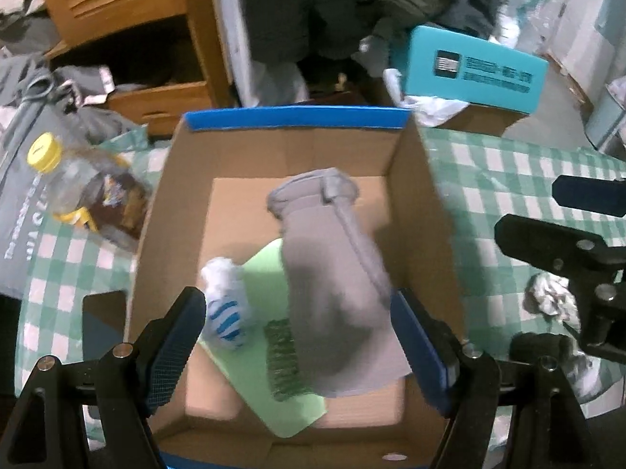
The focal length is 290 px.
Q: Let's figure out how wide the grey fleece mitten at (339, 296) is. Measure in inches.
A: 3.4 in or so.
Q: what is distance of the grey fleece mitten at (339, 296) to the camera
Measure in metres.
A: I'd say 0.232 m.
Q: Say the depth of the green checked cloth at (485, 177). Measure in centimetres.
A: Close to 33.6 cm.
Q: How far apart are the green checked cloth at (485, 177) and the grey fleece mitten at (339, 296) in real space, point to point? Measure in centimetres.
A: Just about 26.9 cm.
